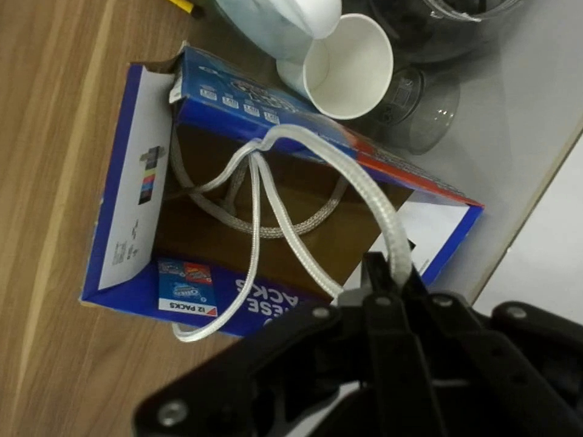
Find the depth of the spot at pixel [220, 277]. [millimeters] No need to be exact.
389

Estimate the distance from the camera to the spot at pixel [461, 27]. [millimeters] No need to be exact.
439

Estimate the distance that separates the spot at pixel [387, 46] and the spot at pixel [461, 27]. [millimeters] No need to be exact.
96

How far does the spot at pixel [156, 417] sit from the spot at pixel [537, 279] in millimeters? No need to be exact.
324

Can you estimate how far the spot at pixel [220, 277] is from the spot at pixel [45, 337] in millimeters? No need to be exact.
327

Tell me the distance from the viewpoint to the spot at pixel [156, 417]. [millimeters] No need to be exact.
84

